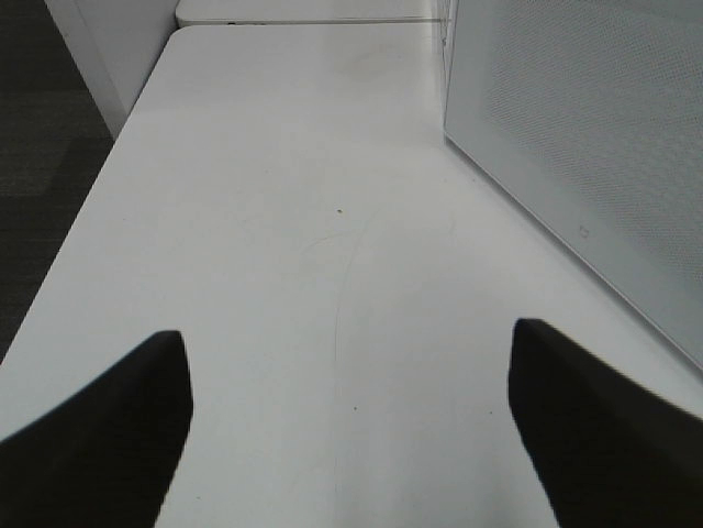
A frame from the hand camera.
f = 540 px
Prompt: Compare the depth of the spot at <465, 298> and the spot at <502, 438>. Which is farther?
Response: Between the spot at <465, 298> and the spot at <502, 438>, the greater distance from the camera belongs to the spot at <465, 298>.

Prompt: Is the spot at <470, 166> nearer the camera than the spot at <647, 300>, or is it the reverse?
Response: When the spot at <470, 166> and the spot at <647, 300> are compared by distance to the camera, the closer is the spot at <647, 300>.

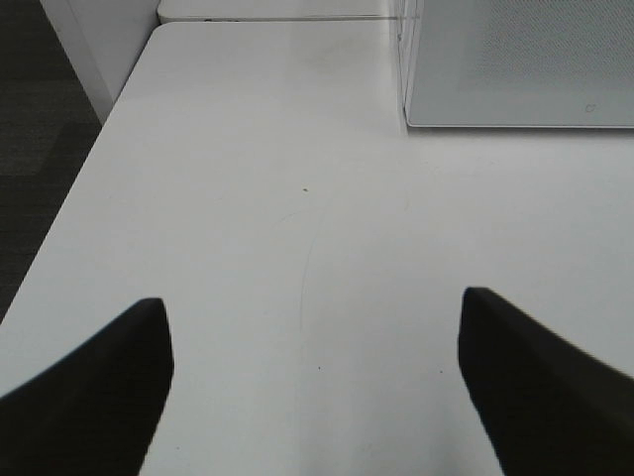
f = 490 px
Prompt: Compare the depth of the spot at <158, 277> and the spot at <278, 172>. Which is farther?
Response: Between the spot at <158, 277> and the spot at <278, 172>, the greater distance from the camera belongs to the spot at <278, 172>.

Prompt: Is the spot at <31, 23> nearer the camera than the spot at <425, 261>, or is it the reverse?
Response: When the spot at <31, 23> and the spot at <425, 261> are compared by distance to the camera, the closer is the spot at <425, 261>.

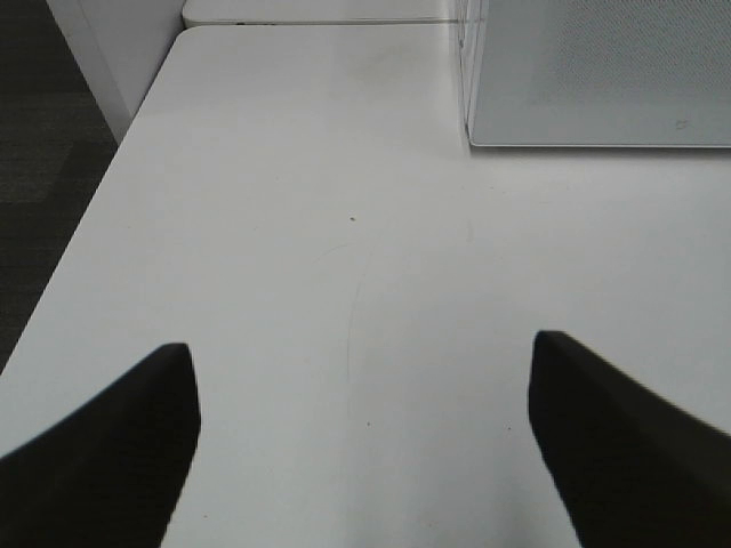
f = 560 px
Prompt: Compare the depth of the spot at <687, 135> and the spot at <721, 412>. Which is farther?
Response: Between the spot at <687, 135> and the spot at <721, 412>, the greater distance from the camera belongs to the spot at <687, 135>.

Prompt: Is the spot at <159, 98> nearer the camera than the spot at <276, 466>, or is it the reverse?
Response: When the spot at <159, 98> and the spot at <276, 466> are compared by distance to the camera, the closer is the spot at <276, 466>.

